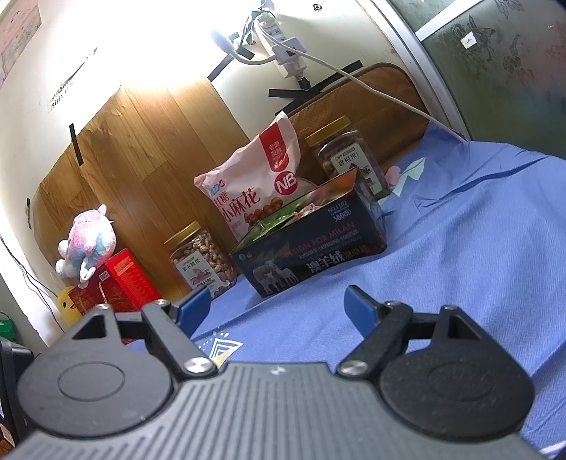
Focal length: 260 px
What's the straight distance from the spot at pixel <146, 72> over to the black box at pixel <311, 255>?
About 55.1 centimetres

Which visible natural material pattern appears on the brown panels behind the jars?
Woodgrain

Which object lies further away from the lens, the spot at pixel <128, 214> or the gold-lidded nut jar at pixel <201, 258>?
The spot at pixel <128, 214>

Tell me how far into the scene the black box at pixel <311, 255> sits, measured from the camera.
About 32.3 centimetres

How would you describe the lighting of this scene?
Bright and even

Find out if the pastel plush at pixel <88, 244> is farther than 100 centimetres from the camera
No

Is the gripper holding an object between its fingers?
No, the gripper is not holding anything.

